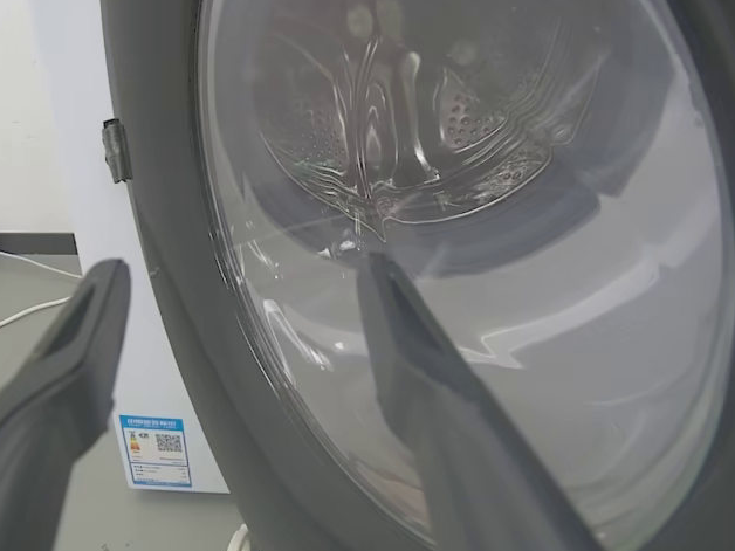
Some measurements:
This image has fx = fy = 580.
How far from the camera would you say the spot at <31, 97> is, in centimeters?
93.6 cm
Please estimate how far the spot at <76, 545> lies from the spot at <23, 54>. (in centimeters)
79.5 cm
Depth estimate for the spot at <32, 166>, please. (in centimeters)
101.3 cm
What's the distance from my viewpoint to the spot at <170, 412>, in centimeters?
57.4 cm
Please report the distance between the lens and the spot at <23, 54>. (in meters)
0.892 m
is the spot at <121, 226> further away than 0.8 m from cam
No
